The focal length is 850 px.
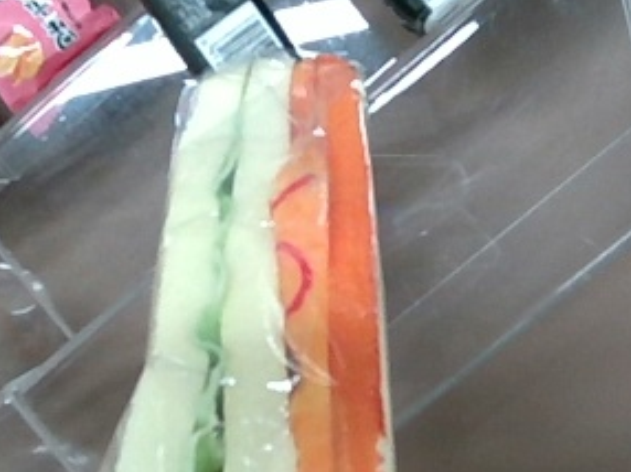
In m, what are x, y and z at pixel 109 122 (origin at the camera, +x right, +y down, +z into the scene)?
(-0.093, -0.051, 0.382)

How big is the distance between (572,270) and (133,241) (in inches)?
7.78

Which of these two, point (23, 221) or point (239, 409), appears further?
point (23, 221)

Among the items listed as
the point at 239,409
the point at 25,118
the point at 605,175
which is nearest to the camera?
the point at 239,409

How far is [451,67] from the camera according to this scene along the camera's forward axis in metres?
0.379

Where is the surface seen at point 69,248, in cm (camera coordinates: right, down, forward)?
(-11.3, 0.6, 38.9)

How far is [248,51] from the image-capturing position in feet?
0.790

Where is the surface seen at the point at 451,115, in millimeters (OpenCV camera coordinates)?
(60, -53, 380)

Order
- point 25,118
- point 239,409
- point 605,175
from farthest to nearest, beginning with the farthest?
point 605,175
point 25,118
point 239,409

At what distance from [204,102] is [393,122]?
0.591ft

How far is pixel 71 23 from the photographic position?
32.5 cm

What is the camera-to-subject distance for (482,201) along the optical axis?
1.246 feet

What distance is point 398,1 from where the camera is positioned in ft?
0.805

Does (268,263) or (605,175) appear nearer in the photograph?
(268,263)

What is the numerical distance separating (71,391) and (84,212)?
83 millimetres

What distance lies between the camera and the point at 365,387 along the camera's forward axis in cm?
16.5

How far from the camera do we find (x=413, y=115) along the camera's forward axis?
1.249 feet

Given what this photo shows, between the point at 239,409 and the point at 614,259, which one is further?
the point at 614,259

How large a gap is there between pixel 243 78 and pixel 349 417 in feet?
0.315

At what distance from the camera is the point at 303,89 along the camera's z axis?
0.695 ft

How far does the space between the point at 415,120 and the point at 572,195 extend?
76mm

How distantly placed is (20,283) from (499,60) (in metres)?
0.239

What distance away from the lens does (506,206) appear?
1.244ft
